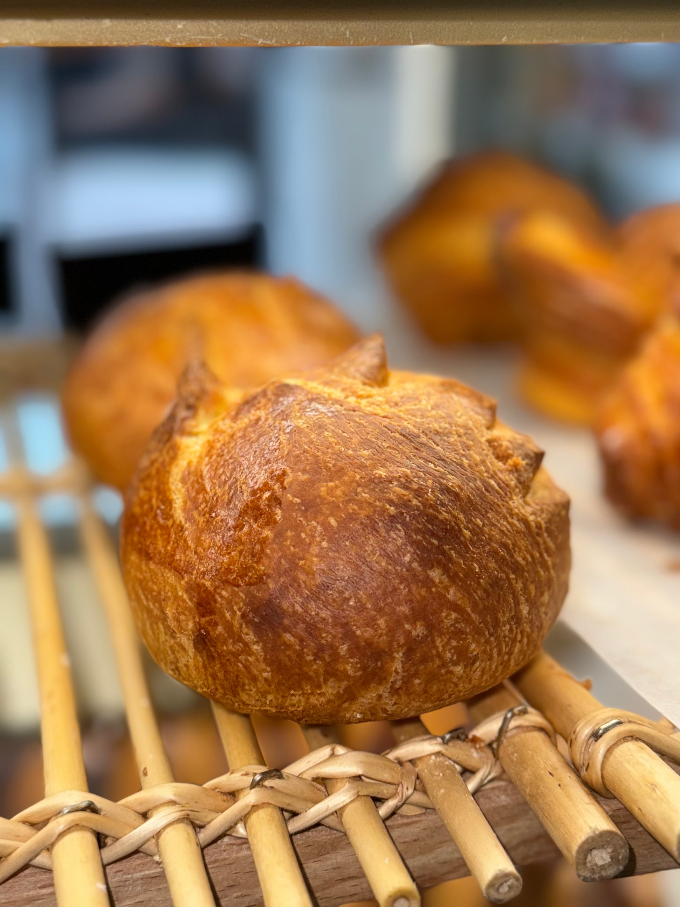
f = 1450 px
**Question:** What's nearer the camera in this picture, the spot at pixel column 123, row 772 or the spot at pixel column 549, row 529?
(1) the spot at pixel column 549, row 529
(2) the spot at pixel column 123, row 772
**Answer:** (1)

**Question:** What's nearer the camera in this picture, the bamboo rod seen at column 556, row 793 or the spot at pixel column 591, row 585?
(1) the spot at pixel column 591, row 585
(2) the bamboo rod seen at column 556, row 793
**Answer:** (2)

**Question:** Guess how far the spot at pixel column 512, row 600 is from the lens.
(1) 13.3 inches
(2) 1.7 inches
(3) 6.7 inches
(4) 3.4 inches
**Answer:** (1)

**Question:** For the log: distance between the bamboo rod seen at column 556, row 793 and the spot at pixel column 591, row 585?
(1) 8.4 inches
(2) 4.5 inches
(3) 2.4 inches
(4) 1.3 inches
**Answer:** (2)

